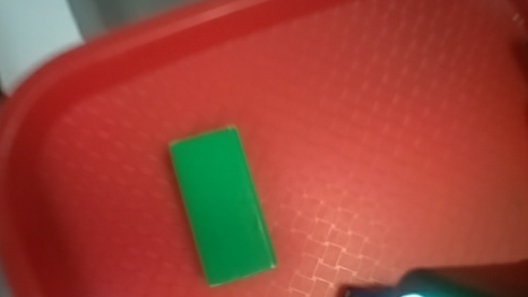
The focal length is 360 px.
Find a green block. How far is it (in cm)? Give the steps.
Location: (211, 168)
Endpoints: (201, 134), (243, 277)
Apparent span = sqrt((243 - 201)**2 + (277 - 134)**2) = 149 px
Physical span ~ 5.9 cm
Distance from the camera = focal length * physical span / apparent span = 360 * 5.9 / 149 = 14.3 cm
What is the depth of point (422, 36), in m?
0.17
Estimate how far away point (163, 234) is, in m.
0.15
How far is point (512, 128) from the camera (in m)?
0.17
